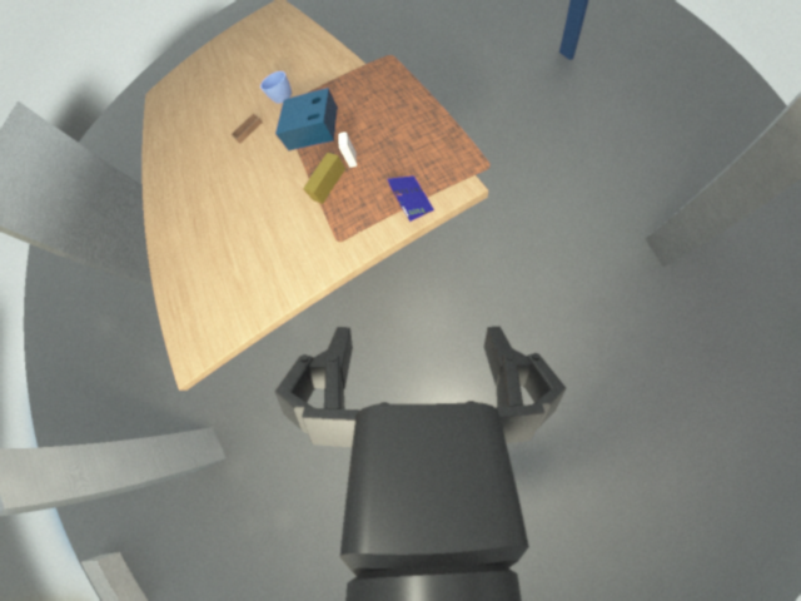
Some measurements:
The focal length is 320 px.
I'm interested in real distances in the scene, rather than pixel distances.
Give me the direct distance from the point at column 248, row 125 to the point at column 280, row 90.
roughly 12 cm

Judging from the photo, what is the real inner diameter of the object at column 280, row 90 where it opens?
roughly 6 cm

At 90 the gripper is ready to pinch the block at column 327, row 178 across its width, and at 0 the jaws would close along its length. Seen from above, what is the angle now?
roughly 62 degrees

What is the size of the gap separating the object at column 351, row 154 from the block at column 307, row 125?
roughly 5 cm

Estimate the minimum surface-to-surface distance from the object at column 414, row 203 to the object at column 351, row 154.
roughly 8 cm

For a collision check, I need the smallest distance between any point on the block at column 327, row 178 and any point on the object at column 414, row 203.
roughly 10 cm

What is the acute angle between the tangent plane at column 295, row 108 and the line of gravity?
roughly 90 degrees

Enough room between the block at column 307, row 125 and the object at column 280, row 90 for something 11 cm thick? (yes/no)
no

